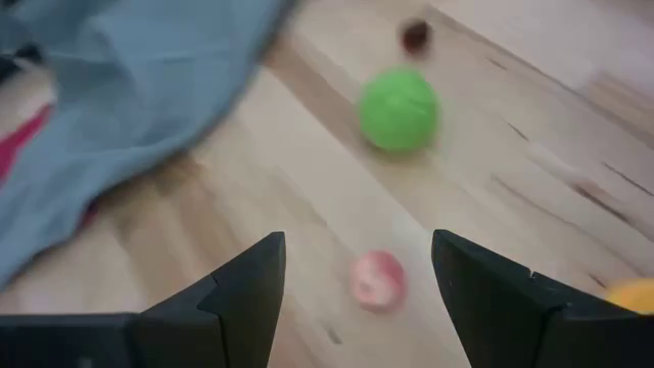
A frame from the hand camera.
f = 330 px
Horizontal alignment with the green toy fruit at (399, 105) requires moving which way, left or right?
right
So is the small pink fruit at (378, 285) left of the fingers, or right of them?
right
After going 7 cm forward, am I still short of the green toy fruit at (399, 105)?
yes
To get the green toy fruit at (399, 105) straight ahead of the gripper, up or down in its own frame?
up
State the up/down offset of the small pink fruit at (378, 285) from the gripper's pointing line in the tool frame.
down by 5.4 cm
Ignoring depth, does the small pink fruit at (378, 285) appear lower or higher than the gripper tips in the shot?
lower
